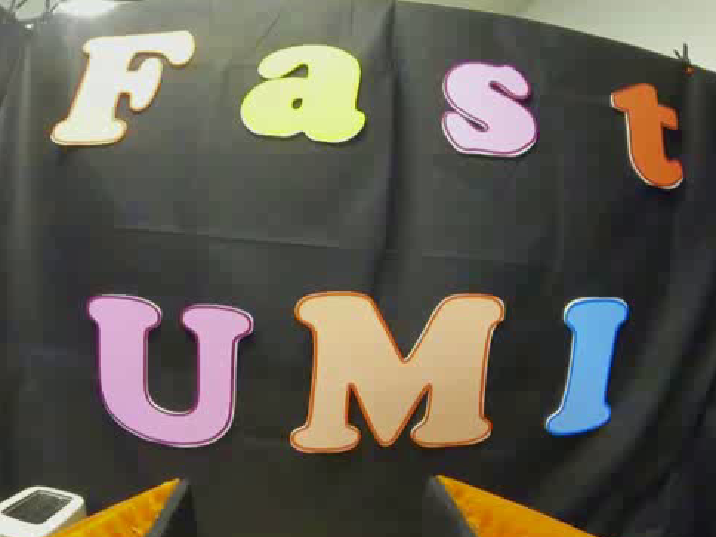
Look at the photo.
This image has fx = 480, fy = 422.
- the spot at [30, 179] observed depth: 72.2 cm
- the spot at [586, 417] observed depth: 74.2 cm
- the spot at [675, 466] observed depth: 77.8 cm
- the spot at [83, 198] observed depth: 72.5 cm
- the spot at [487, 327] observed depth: 72.5 cm
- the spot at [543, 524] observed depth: 10.7 cm
